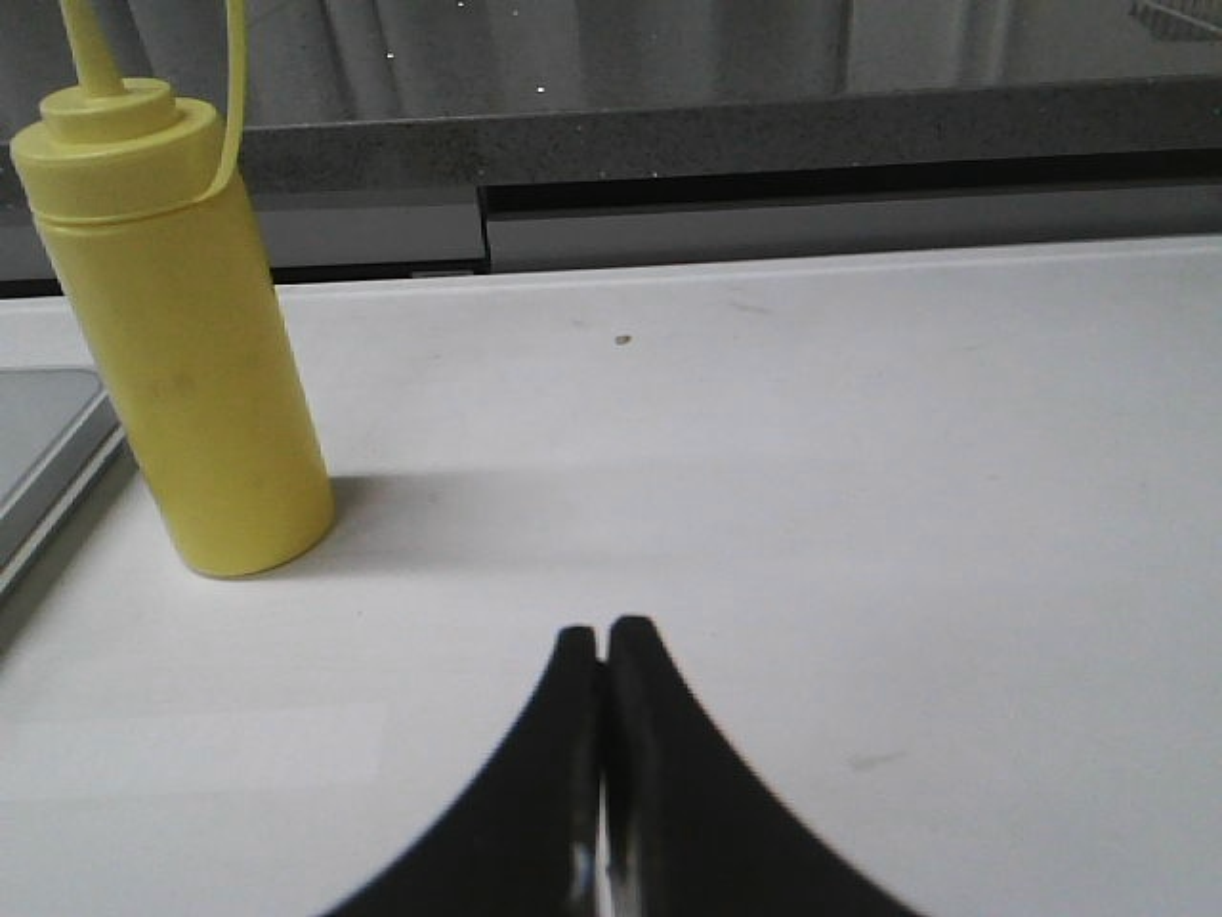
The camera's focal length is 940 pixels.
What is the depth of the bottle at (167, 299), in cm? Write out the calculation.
Physical span: about 17.3 cm
Edge pixels: (128, 79), (217, 576)
Apparent span = sqrt((217 - 128)^2 + (576 - 79)^2) = 505 px
Depth = focal length * physical span / apparent span = 940 * 17.3 / 505 = 32.2 cm
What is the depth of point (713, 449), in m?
0.411
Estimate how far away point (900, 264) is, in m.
0.552
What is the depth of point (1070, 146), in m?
0.520
